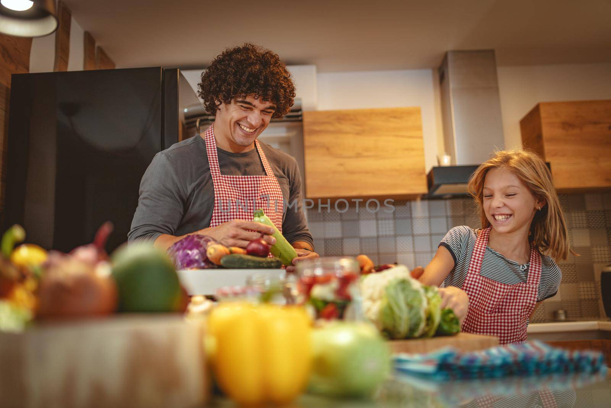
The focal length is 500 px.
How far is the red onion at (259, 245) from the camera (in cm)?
102.7
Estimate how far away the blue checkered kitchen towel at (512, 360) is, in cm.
61.9
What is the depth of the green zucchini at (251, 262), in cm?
92.2
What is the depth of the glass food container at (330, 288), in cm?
58.5
